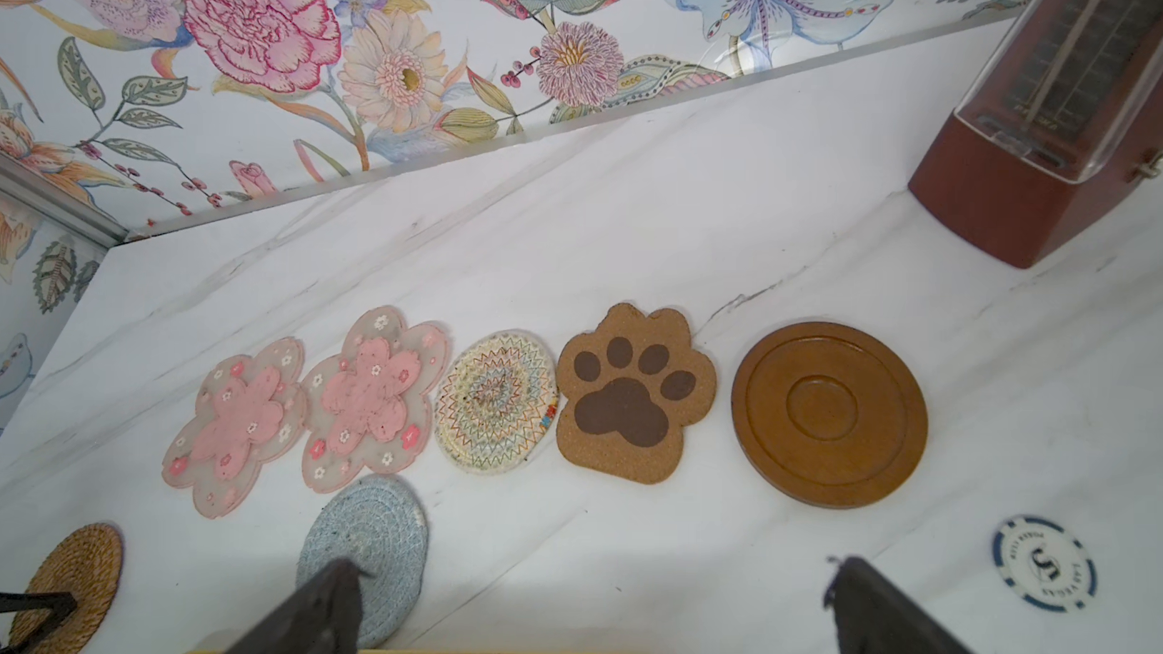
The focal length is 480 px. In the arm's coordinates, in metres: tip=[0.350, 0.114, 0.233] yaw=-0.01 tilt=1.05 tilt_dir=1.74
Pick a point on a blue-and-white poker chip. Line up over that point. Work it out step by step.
Blue-and-white poker chip: pixel (1043, 565)
Spot straight below the gripper: (697, 611)
Offset right in the image ≈ 0.173 m
Offset up in the image ≈ 0.016 m
Image right, in the arm's axes = (cos(yaw), sin(yaw)) = (cos(-0.01), sin(-0.01)) = (1.000, -0.010)
Image up, in the arm's axes = (-sin(yaw), cos(yaw)) = (0.010, 1.000)
Move = offset right × image right + offset up × image up = 0.173 × (1.000, -0.010) + 0.016 × (0.010, 1.000) = (0.173, 0.014) m
Target = tip + move = (0.350, 0.114) + (0.173, 0.014) = (0.523, 0.128) m
Distance to move = √(0.173² + 0.014²) = 0.174 m
Lined up before moving (within 0.02 m)? 0.174 ≥ 0.02, so no
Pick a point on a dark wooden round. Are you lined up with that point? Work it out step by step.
Dark wooden round: pixel (828, 414)
Spot straight below the gripper: (697, 611)
Offset right in the image ≈ 0.092 m
Offset up in the image ≈ 0.097 m
Image right, in the arm's axes = (cos(yaw), sin(yaw)) = (cos(-0.01), sin(-0.01)) = (1.000, -0.010)
Image up, in the arm's axes = (-sin(yaw), cos(yaw)) = (0.010, 1.000)
Move = offset right × image right + offset up × image up = 0.092 × (1.000, -0.010) + 0.097 × (0.010, 1.000) = (0.093, 0.096) m
Target = tip + move = (0.350, 0.114) + (0.093, 0.096) = (0.443, 0.210) m
Distance to move = √(0.093² + 0.096²) = 0.134 m
Lined up (within 0.02 m)? 0.134 ≥ 0.02, so no
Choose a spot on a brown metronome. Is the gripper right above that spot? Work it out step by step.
Brown metronome: pixel (1080, 93)
Spot straight below the gripper: (697, 611)
Offset right in the image ≈ 0.229 m
Offset up in the image ≈ 0.208 m
Image right, in the arm's axes = (cos(yaw), sin(yaw)) = (cos(-0.01), sin(-0.01)) = (1.000, -0.010)
Image up, in the arm's axes = (-sin(yaw), cos(yaw)) = (0.010, 1.000)
Move = offset right × image right + offset up × image up = 0.229 × (1.000, -0.010) + 0.208 × (0.010, 1.000) = (0.231, 0.206) m
Target = tip + move = (0.350, 0.114) + (0.231, 0.206) = (0.581, 0.320) m
Distance to move = √(0.231² + 0.206²) = 0.310 m
Lined up (within 0.02 m)? 0.310 ≥ 0.02, so no
